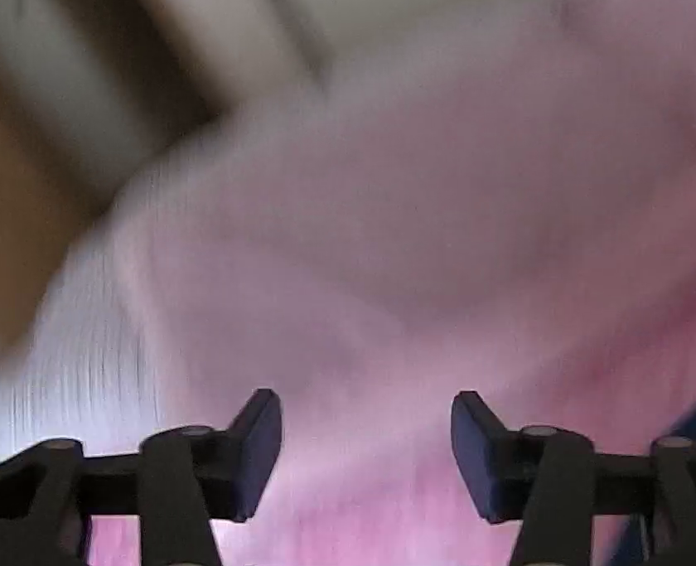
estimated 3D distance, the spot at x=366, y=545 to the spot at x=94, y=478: 484 mm
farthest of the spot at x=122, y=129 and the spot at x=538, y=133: The spot at x=122, y=129
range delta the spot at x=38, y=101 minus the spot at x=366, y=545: 1807 mm
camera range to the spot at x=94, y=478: 91 mm
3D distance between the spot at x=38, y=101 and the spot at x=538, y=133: 2397 mm
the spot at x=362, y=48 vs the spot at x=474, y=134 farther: The spot at x=362, y=48
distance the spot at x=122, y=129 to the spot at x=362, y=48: 1172 mm
